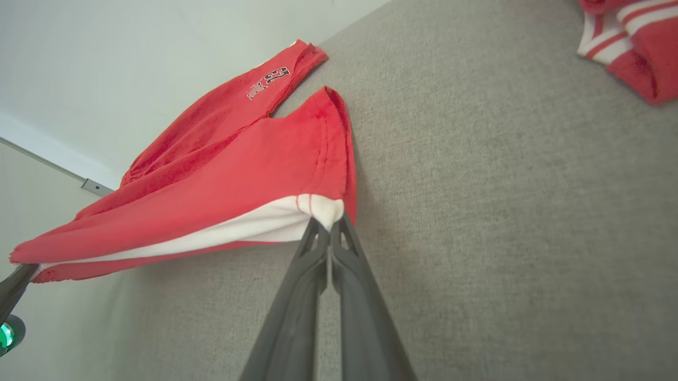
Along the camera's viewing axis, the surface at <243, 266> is 19.4cm out.
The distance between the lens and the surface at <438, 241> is 12.4cm.
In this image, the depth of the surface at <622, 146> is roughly 10.0cm.
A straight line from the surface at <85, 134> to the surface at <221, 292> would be 100.4cm long.
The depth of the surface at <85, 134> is 80.3cm.
